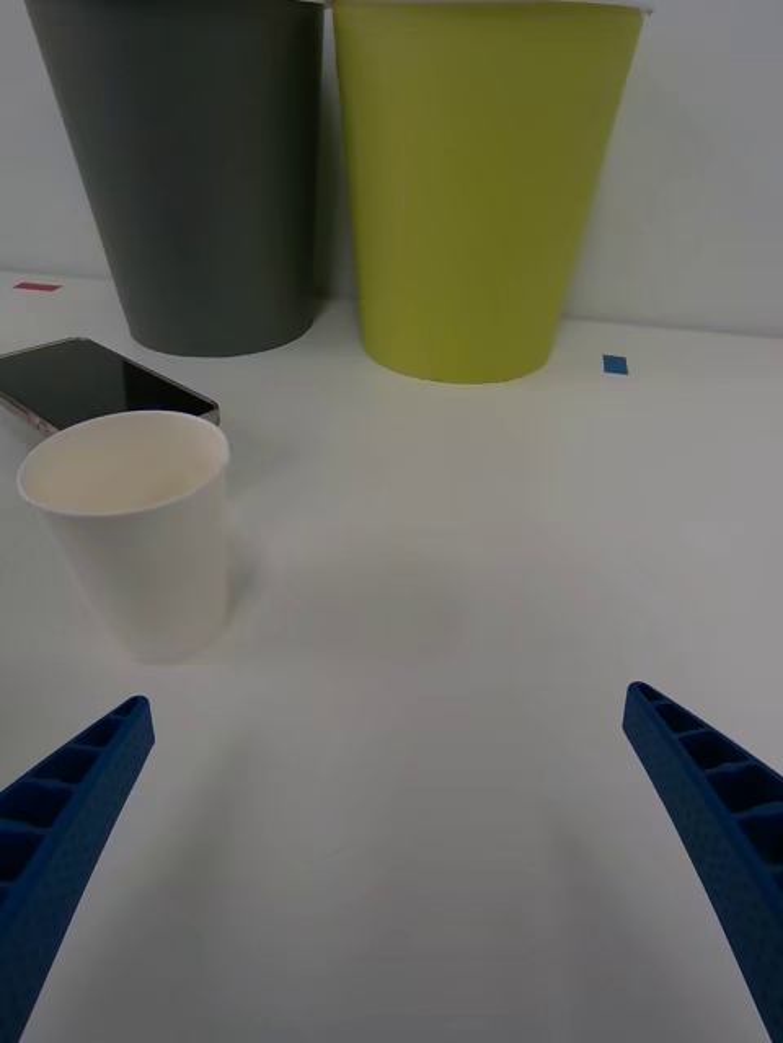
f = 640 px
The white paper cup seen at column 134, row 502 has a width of 0.064 m.
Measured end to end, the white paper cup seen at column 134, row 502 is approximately 0.095 m.
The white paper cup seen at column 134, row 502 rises 0.083 m from the table.
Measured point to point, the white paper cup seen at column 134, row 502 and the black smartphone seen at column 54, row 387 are 0.154 m apart.
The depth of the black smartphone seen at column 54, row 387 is 0.376 m.
